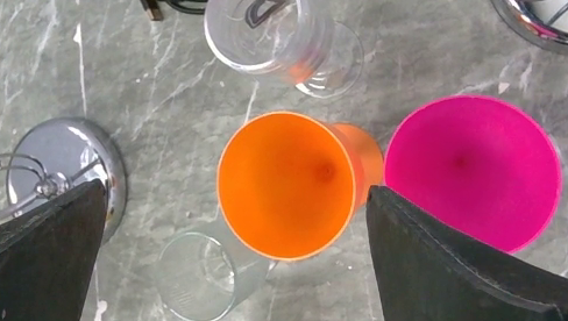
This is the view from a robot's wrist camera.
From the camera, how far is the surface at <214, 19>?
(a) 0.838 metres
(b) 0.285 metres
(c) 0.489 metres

(b) 0.285 metres

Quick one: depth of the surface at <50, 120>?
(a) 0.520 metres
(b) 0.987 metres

(a) 0.520 metres

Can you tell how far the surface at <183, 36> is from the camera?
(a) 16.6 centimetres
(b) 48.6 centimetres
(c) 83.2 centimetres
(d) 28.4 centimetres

(b) 48.6 centimetres

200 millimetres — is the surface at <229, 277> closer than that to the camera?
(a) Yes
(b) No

(b) No

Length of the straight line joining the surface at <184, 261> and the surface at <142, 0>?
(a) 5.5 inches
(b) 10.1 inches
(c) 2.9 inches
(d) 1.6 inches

(b) 10.1 inches

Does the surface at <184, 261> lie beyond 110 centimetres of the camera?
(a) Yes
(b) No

(b) No

